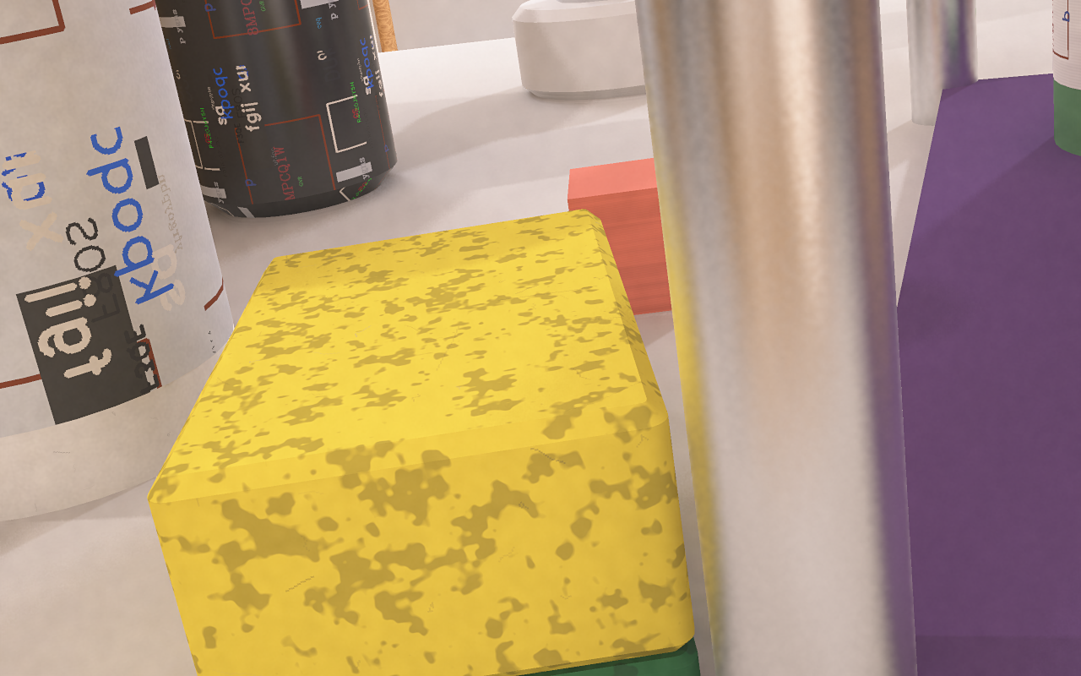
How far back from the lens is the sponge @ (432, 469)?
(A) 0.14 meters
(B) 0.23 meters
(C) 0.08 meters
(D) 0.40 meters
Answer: A
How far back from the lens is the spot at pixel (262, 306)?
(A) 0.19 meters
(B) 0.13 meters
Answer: A
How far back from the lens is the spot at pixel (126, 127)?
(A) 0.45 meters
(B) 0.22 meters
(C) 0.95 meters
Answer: B
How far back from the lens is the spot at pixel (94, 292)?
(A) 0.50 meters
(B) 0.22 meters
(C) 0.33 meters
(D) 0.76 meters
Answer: B
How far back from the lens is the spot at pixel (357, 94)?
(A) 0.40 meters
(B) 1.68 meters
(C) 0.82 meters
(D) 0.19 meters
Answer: A
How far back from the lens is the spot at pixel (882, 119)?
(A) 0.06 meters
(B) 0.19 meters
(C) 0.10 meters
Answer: C
